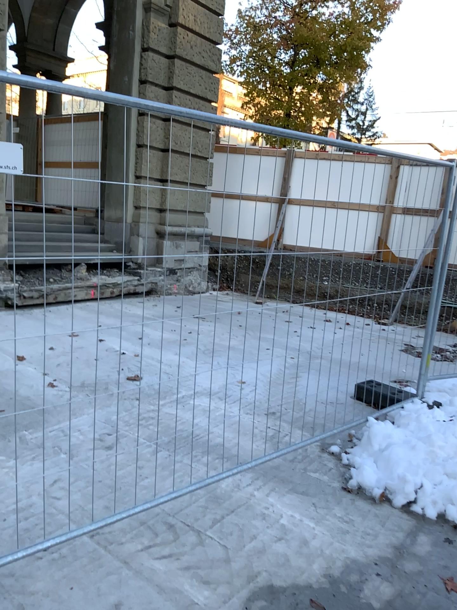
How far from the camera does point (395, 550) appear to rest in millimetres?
2436

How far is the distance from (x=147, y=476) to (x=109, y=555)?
2.28 feet

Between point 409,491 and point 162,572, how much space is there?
1.45 metres

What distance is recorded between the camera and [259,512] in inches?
106

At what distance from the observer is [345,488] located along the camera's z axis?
9.71ft

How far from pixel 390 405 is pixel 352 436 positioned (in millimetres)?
729

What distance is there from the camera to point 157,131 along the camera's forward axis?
207cm

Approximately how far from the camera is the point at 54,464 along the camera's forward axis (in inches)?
110

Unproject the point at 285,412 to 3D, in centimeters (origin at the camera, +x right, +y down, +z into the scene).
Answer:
(45, 89, 398)

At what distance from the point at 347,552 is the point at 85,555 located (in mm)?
1209

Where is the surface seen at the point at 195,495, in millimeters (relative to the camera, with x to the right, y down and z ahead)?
(-178, 1082, 2791)

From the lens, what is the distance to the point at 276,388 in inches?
173

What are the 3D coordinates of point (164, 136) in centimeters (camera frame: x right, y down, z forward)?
(-26, -67, 209)

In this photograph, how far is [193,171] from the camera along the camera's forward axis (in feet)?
7.34

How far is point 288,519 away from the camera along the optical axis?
2.63 metres

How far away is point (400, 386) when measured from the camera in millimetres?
4402

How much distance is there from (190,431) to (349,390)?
1589mm
